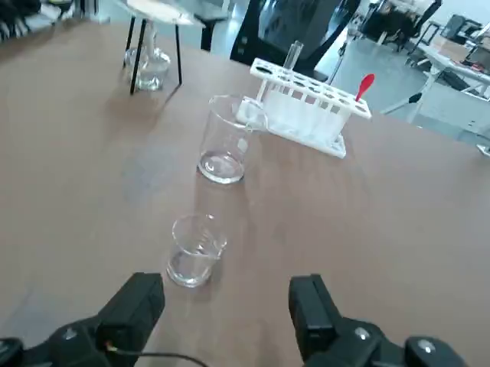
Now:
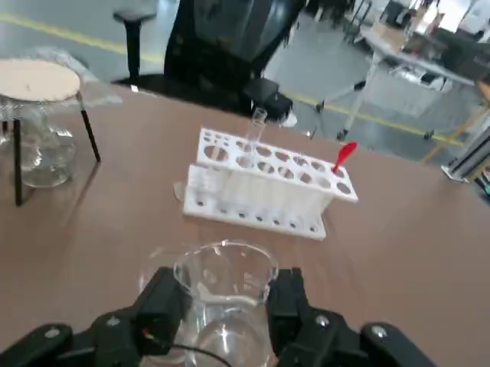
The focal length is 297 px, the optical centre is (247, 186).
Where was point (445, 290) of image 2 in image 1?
[450, 214]
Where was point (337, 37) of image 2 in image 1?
[400, 60]
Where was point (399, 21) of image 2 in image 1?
[461, 33]
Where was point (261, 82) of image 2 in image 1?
[313, 72]
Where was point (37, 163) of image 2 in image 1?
[145, 67]
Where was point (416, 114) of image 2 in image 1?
[476, 130]
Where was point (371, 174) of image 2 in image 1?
[399, 135]
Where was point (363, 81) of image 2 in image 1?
[418, 93]
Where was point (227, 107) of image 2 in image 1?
hidden
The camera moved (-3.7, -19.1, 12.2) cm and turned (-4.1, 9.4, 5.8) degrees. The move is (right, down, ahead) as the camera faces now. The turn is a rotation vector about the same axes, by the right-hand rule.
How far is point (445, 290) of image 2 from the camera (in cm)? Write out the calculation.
In image 1: (450, 214)
Lens distortion: small
Without the rotation = (450, 214) rotated by (4.1, -9.4, -5.8) degrees = (386, 175)
Disparity in y = 175 − 290 = -115 px
Pixels from centre = 175 − 186 = -11 px
Depth = (focal length × move down − pixels from centre × move ahead) / disparity = (297 × (-19.1) − (-11) × 12.2) / (-115) = (-5672.7 − (-134.2)) / (-115) = -5538.5 / (-115) = 48.2 cm
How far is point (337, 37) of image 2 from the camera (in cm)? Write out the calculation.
In image 1: (400, 60)
Lens distortion: small
Without the rotation = (400, 60) rotated by (4.1, -9.4, -5.8) degrees = (333, 31)
Disparity in y = 31 − 37 = -6 px, too small to triangulate
Depth ≈ 555.1 cm
